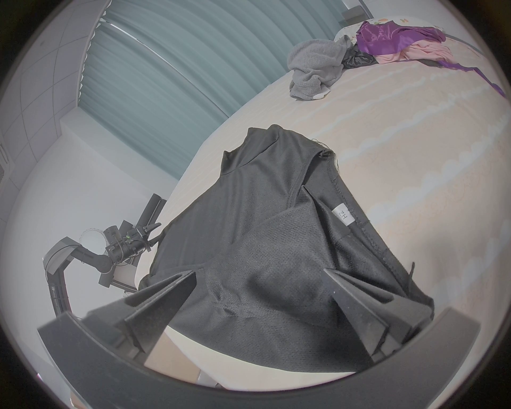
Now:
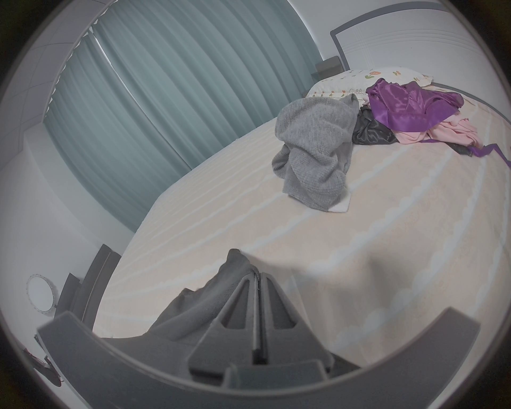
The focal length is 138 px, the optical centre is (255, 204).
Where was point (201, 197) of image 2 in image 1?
[240, 124]
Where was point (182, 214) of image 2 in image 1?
[226, 137]
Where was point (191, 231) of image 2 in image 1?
[233, 139]
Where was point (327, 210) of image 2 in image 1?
[312, 98]
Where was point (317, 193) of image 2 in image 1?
[304, 88]
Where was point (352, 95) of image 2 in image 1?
[345, 36]
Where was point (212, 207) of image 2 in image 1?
[248, 124]
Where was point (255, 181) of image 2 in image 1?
[278, 102]
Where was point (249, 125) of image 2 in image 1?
[280, 71]
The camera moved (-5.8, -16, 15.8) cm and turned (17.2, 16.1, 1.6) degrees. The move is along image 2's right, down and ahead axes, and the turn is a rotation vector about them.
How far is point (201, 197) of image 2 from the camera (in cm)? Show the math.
Same point in image 1: (240, 124)
Lens distortion: too large to triangulate
Depth ~ 47.6 cm
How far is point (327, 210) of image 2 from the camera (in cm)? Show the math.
Same point in image 1: (312, 98)
Lens distortion: too large to triangulate
Depth ~ 17.6 cm
